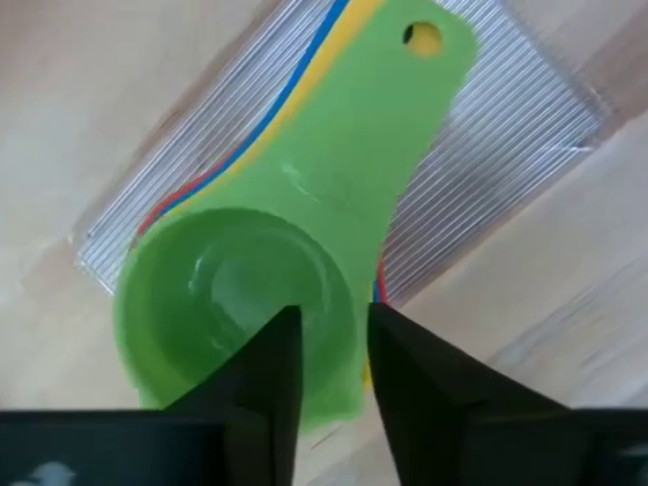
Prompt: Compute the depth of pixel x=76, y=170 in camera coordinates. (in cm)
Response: 19.2cm

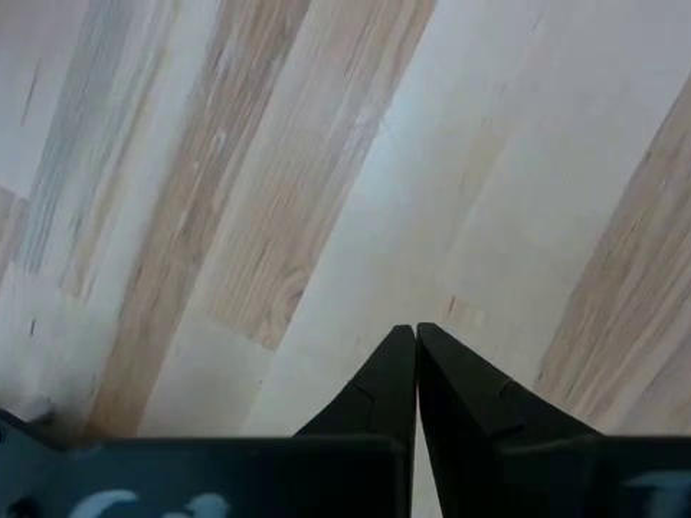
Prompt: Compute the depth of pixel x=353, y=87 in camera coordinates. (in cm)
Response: 17.4cm

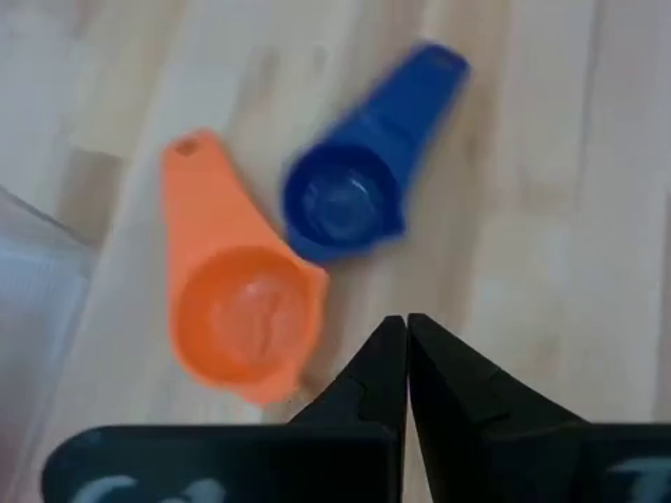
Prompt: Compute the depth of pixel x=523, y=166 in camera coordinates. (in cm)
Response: 21.4cm

